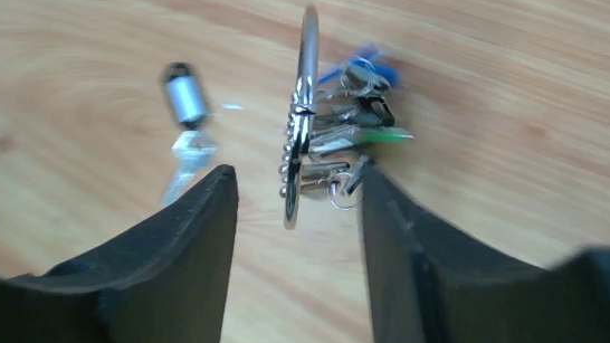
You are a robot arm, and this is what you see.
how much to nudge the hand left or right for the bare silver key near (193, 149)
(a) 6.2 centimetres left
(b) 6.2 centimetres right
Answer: (a) 6.2 centimetres left
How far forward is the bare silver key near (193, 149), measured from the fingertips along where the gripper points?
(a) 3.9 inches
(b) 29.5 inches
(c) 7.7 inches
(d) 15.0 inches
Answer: (a) 3.9 inches
